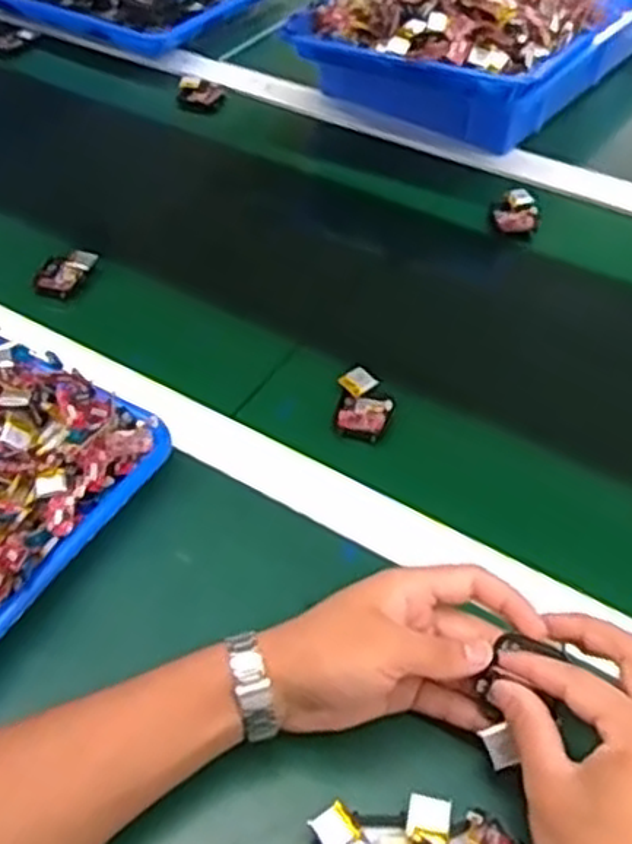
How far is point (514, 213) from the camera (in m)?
0.79
